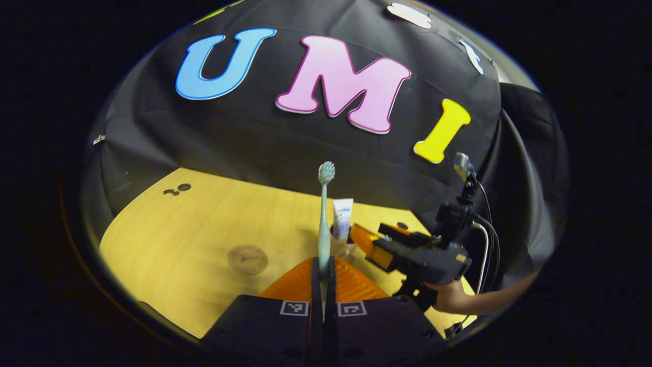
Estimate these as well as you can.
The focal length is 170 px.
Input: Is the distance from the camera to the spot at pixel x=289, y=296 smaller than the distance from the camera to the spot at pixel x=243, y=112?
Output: Yes
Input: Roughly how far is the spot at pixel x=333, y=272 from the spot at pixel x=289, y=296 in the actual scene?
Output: 4.3 cm
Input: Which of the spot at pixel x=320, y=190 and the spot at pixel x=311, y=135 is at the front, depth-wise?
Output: The spot at pixel x=311, y=135
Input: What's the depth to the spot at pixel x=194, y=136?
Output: 41.8 cm
